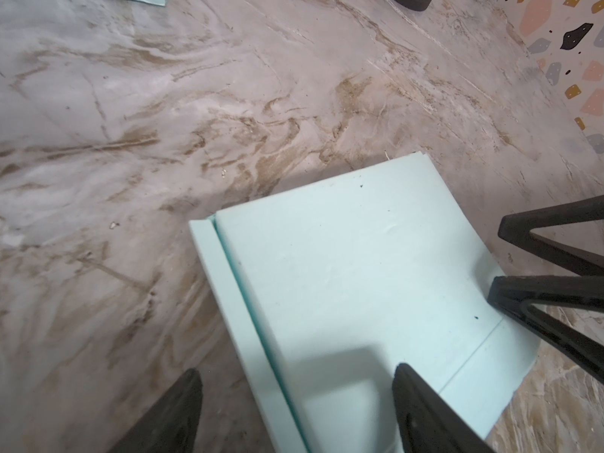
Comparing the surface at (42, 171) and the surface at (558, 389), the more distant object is the surface at (558, 389).
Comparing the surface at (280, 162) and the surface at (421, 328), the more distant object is the surface at (280, 162).
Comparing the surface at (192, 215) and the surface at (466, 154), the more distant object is the surface at (466, 154).
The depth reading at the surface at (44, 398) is 9.3 cm.
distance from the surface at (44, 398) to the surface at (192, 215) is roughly 9.1 cm
